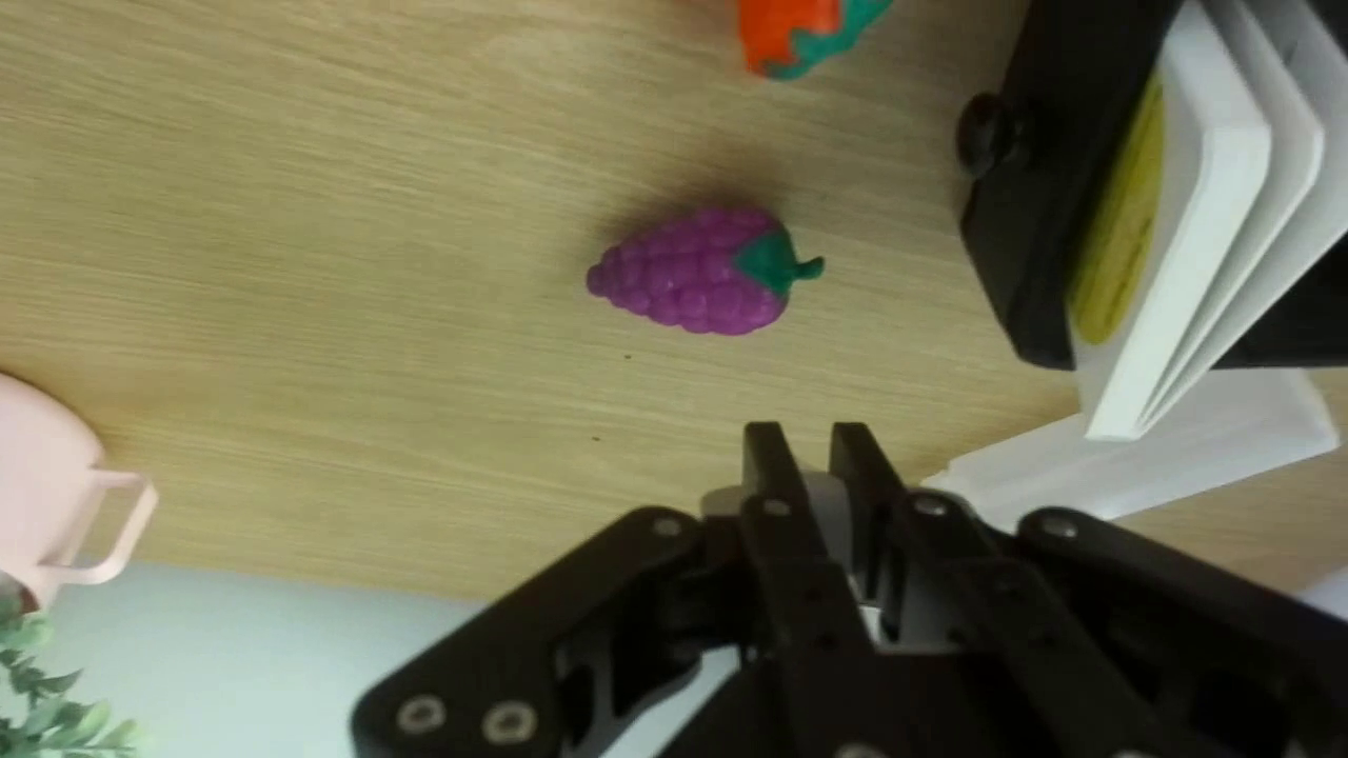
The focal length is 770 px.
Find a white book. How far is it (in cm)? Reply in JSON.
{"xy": [1191, 164], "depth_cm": 15.3}
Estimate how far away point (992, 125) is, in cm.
21.7
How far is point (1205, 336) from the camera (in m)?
0.18
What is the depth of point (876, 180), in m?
0.28
